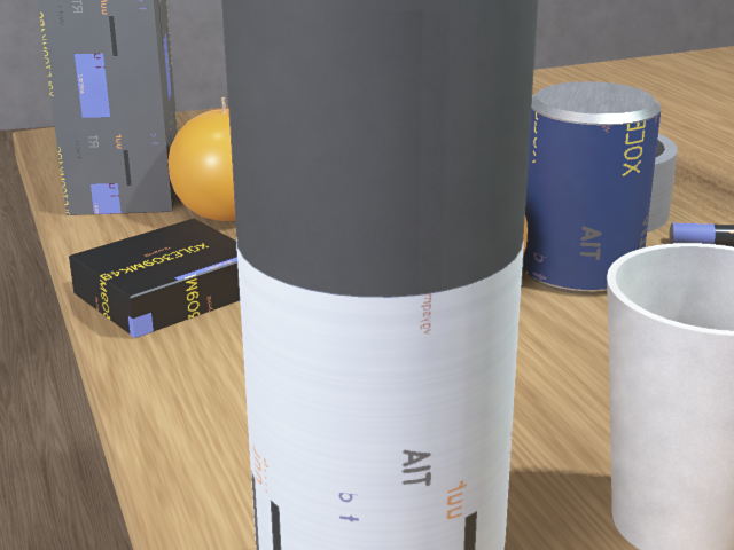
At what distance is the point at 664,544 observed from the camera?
427 millimetres

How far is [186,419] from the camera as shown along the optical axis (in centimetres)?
52.2

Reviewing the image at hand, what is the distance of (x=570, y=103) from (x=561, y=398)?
17.5cm

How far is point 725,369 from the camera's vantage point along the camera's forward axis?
1.242ft

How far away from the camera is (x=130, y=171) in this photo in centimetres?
74.7

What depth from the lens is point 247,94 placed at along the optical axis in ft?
0.950

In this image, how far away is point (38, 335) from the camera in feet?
8.091

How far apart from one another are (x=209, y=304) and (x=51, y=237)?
0.538 ft

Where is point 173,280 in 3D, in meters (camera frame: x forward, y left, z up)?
(0.603, 0.108, -0.003)

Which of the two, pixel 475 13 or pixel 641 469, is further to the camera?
pixel 641 469

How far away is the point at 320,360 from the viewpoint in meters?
0.308

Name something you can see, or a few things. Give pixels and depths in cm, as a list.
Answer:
- cup (701,387): 38.5 cm
- can (587,181): 60.8 cm
- battery (712,234): 69.5 cm
- box (158,276): 60.7 cm

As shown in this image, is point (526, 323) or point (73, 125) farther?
point (73, 125)

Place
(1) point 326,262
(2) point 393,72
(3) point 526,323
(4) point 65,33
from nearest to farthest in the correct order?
1. (2) point 393,72
2. (1) point 326,262
3. (3) point 526,323
4. (4) point 65,33

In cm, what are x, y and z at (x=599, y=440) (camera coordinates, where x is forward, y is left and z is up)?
(50.6, -10.8, -7.7)

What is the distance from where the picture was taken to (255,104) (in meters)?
0.288

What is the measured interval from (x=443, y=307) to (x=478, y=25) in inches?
3.05

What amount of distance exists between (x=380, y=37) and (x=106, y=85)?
494 mm
